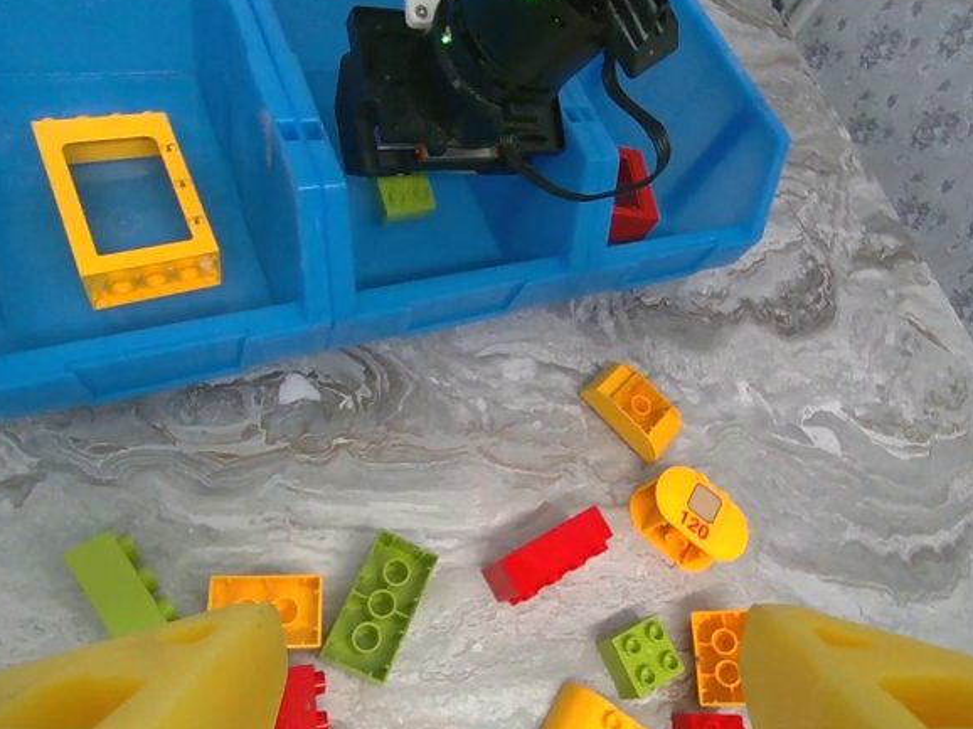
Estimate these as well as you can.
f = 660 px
Printed on a clear overhead transparency and flipped over, which side of the lime brick at x=381, y=605 would the red brick at x=546, y=554 show up on, right or left?

Left

Suppose the lime brick at x=381, y=605 leans over sideways onto the orange frame lego at x=125, y=209. Which side of the lime brick at x=381, y=605 should be propped, right or left, camera's view?

Left

To set a sponge in the same half of the image as the orange frame lego at x=125, y=209, should the robot put it in the left or right half?

Left

